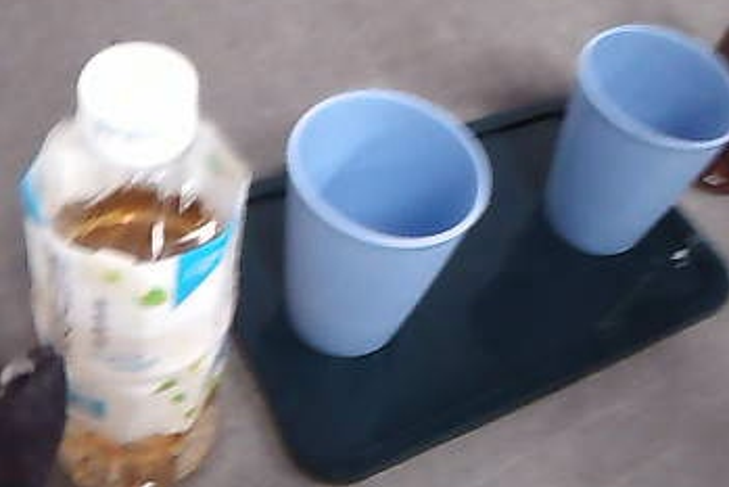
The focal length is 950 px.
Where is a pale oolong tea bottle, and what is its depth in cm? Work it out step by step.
Position in the image: (138, 266)
Edge pixels: (27, 256), (235, 282)
Apparent size = √((235 − 27)² + (282 − 256)²) = 210 px
Real size ≈ 6.2 cm
Distance from the camera = focal length × real size ÷ apparent size = 950 × 6.2 ÷ 210 = 28.0 cm
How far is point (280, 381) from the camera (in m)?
0.432
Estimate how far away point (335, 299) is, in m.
0.407
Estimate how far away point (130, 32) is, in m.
0.565
